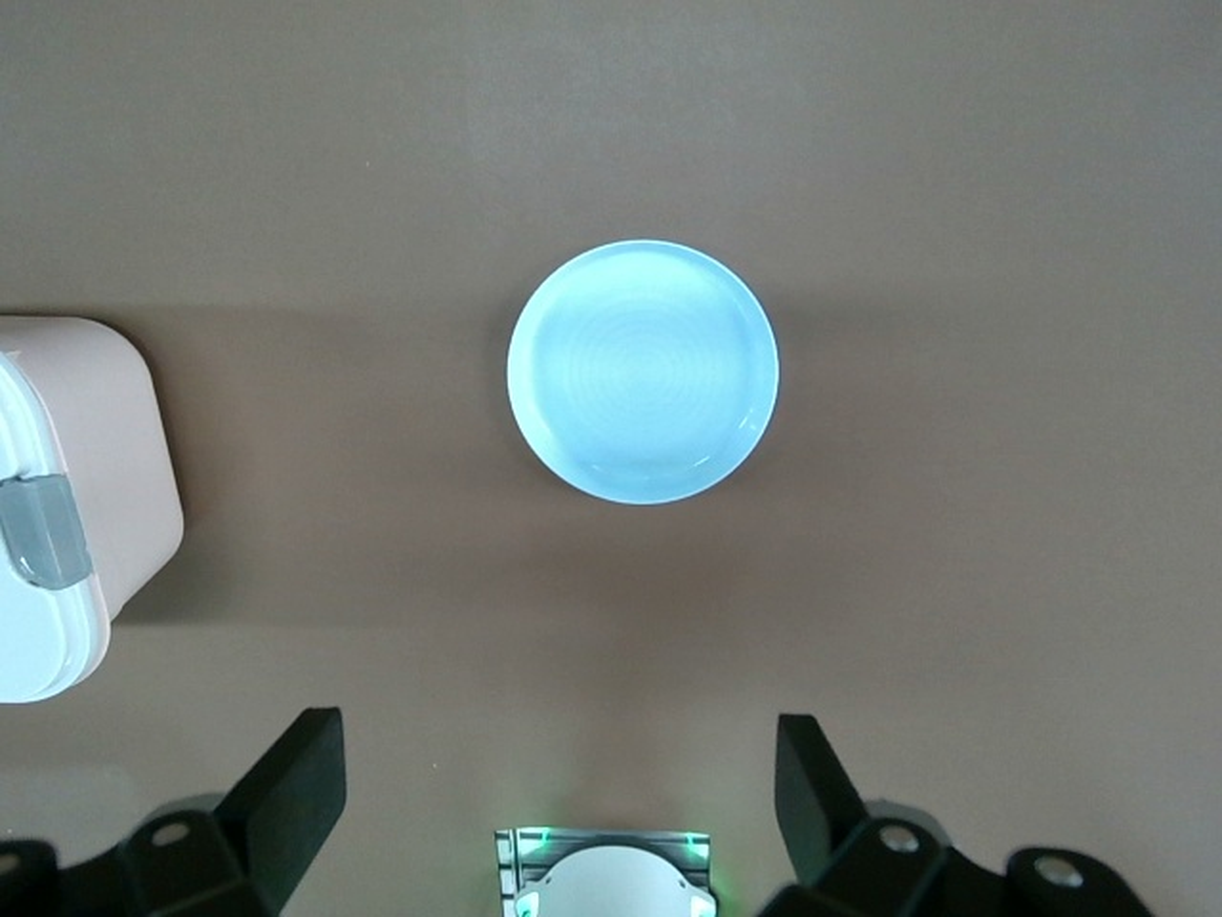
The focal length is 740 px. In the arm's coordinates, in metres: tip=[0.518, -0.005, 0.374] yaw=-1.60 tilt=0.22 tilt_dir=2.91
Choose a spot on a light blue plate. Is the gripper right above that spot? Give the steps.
Light blue plate: pixel (642, 348)
Where the gripper would land: (618, 371)
Error right in the image ≈ 0.018 m
Error up in the image ≈ 0.016 m
Image right, in the arm's axes = (cos(yaw), sin(yaw)) = (cos(-1.60), sin(-1.60)) = (-0.029, -1.000)
Image up, in the arm's axes = (-sin(yaw), cos(yaw)) = (1.000, -0.029)
Move = error right × image right + error up × image up = 0.018 × (-0.029, -1.000) + 0.016 × (1.000, -0.029) = (0.015, -0.018) m
New position = tip + move = (0.518, -0.005) + (0.015, -0.018) = (0.533, -0.023) m
Length of the move = √(0.015² + (-0.018)²) = 0.023 m
Lined up (within 0.02 m)? 0.023 ≥ 0.02, so no
